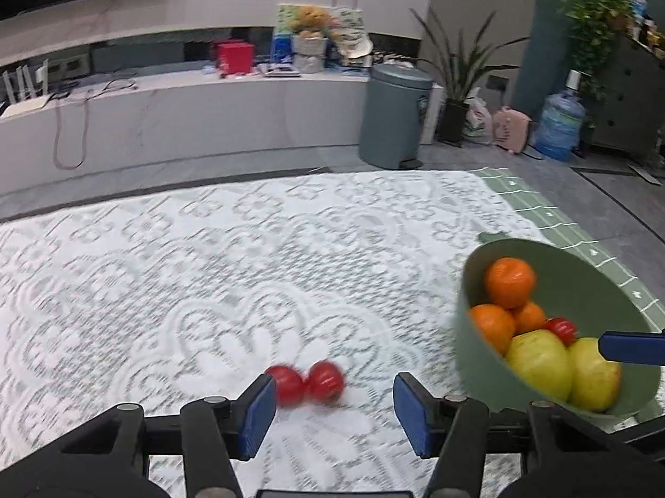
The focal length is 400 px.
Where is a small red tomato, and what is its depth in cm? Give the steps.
Pixel: (325, 382)
Endpoints: (326, 360), (326, 402)
Size in pixels = 402 - 360 = 42 px
Real size ~ 3.0 cm
Distance from the camera = focal length * real size / size in pixels = 400 * 3.0 / 42 = 28.6 cm
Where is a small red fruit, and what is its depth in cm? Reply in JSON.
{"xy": [562, 327], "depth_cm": 30.7}
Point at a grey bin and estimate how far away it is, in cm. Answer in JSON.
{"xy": [399, 93], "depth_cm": 135.5}
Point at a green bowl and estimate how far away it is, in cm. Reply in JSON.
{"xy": [574, 290], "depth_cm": 34.9}
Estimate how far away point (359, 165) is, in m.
1.567
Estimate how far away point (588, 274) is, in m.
0.338
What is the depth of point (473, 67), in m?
1.667
